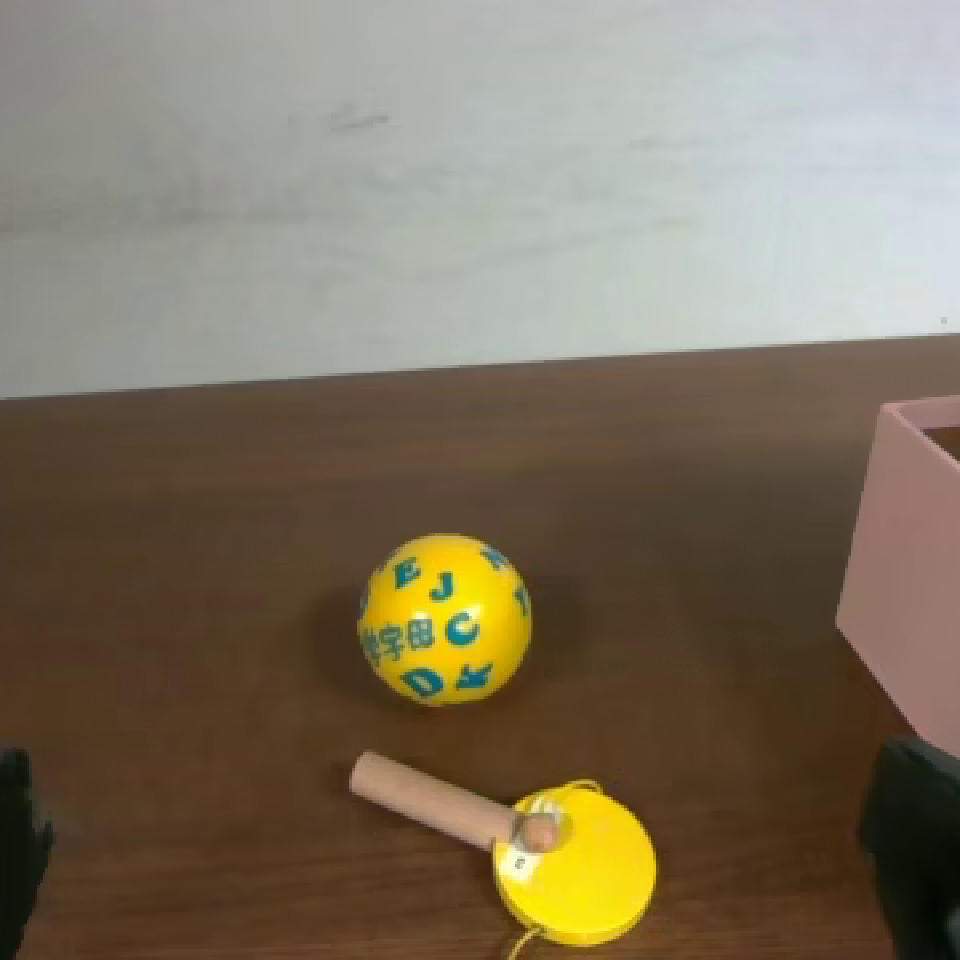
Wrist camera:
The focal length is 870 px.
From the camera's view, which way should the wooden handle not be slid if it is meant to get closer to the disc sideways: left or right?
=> left
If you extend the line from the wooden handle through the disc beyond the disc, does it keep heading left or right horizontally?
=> right
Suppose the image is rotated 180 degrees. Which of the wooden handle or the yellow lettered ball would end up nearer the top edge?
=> the wooden handle
